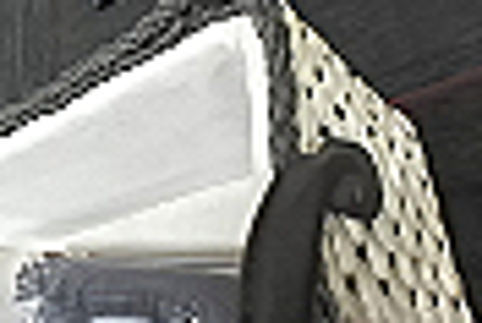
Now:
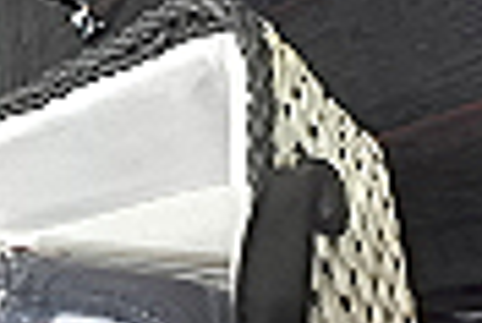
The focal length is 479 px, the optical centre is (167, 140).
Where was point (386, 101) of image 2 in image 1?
[418, 56]
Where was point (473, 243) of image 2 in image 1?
out of view
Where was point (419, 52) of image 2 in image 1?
[453, 2]
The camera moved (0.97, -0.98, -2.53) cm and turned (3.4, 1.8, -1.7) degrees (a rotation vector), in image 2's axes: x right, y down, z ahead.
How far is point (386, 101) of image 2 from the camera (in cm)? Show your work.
In image 1: (418, 56)
Lens distortion: small
With the camera's turn undone = (418, 56) rotated by (-3.4, -1.8, 1.7) degrees = (399, 93)
Parallax in x = 399 - 386 = 13 px
Pixels from centre = 399 - 167 = 232 px
Depth = (focal length * move right - pixels from centre * move ahead) / parallax = (479 * 0.97 - 232 * (-2.53)) / 13 = (464.63 - (-586.96)) / 13 = 1051.59 / 13 = 80.9 cm
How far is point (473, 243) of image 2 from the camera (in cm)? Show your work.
In image 1: out of view, so can't triangulate
Estimated depth: about 68.8 cm
